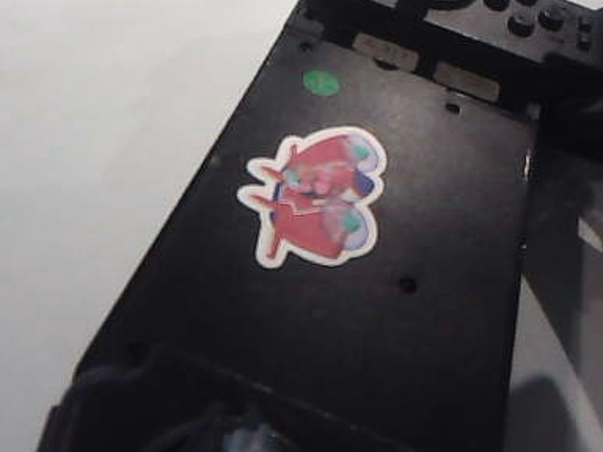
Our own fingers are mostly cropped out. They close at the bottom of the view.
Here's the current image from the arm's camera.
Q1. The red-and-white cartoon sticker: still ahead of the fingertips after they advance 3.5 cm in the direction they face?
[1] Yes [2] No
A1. 1

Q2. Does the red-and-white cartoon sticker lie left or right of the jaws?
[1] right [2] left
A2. 1

